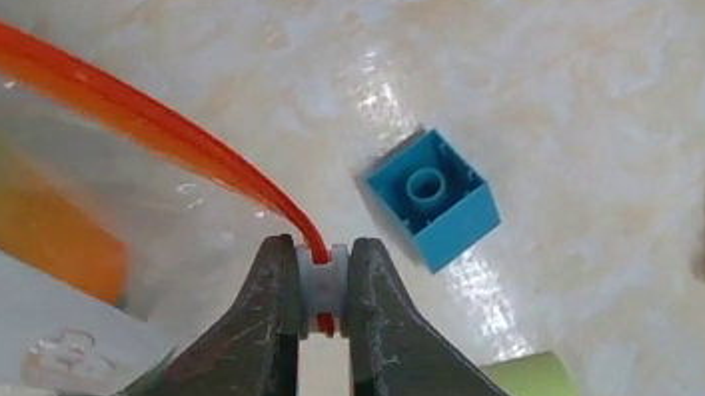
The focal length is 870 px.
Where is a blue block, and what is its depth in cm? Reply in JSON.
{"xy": [428, 189], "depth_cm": 30.5}
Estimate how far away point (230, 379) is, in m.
0.087
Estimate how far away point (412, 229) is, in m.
0.301
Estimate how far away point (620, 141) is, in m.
0.329
